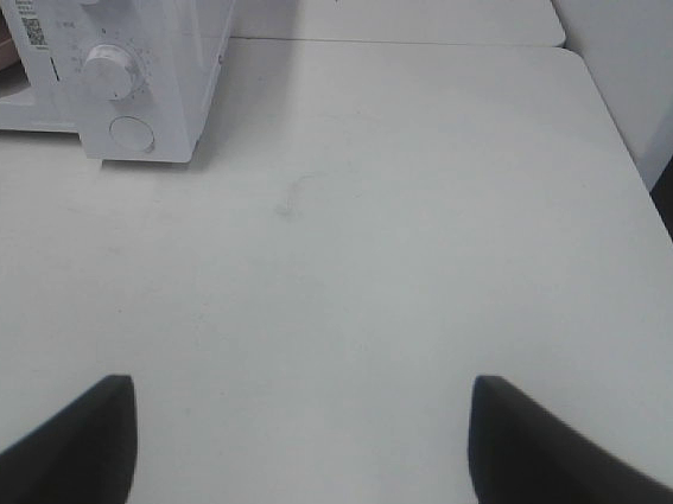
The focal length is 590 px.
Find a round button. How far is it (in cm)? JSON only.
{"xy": [132, 133], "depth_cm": 49.9}
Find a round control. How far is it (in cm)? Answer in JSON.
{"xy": [110, 68], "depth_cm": 43.6}
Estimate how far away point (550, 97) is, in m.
0.62
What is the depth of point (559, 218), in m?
0.50
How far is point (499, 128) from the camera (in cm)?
58.4
